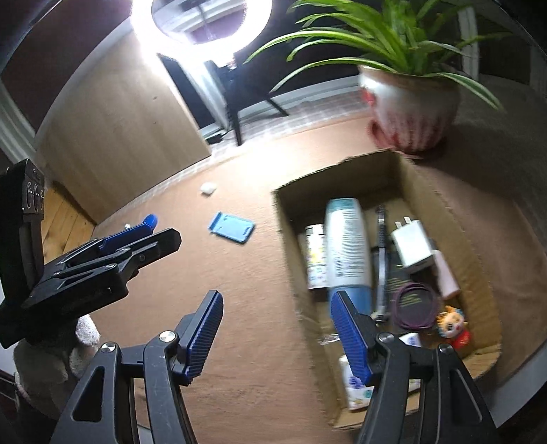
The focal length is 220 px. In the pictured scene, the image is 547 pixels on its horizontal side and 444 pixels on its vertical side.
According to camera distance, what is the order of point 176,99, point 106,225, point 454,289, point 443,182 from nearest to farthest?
point 454,289, point 443,182, point 176,99, point 106,225

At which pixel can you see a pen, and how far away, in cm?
(381, 248), 21.1 cm

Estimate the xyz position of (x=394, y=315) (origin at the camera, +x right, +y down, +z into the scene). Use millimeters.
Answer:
(114, 86, 165)

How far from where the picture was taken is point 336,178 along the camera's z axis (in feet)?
0.834

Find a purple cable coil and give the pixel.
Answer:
[415,305]

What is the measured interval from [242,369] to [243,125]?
0.557 metres

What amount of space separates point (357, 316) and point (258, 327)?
177mm

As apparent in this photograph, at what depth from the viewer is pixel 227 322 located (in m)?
0.248

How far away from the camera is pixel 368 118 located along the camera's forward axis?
0.379 metres

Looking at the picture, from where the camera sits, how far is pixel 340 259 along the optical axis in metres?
0.207

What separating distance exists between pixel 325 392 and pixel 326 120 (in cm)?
47.5

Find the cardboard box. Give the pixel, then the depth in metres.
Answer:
[408, 178], 0.221 metres

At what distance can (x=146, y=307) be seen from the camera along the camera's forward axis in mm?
310

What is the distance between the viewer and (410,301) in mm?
171

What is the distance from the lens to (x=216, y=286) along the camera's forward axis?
28.5cm

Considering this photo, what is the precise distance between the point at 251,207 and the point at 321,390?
0.278 metres

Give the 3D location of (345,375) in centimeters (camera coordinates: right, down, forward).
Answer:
(6.2, 13.1, 14.3)

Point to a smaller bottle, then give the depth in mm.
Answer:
[315,255], 238 mm

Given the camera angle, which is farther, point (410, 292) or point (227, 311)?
point (227, 311)

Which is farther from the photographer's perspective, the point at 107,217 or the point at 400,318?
the point at 107,217

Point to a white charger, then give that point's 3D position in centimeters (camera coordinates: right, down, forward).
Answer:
[413, 246], at (14.2, 2.2, 18.4)

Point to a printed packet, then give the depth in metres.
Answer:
(355,387), 0.132 metres

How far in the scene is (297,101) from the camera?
526mm
